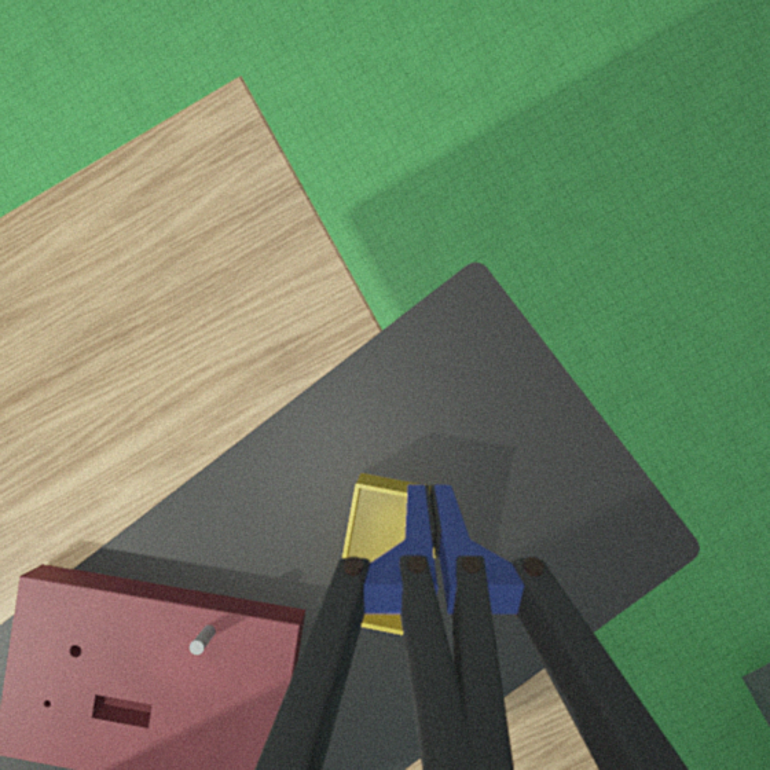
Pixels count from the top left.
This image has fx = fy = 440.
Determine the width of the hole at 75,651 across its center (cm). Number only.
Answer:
0.8
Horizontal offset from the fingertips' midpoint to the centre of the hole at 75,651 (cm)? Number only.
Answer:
25.0
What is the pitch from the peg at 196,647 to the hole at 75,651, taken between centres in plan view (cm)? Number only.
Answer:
8.6
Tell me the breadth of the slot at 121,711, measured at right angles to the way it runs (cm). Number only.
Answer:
1.5
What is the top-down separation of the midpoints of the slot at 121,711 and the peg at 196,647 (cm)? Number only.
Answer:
7.6
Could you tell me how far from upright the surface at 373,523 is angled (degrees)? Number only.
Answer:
90
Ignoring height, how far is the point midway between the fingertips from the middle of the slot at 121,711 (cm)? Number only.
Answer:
24.9
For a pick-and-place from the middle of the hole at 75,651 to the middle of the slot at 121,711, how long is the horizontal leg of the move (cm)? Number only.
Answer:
4.7
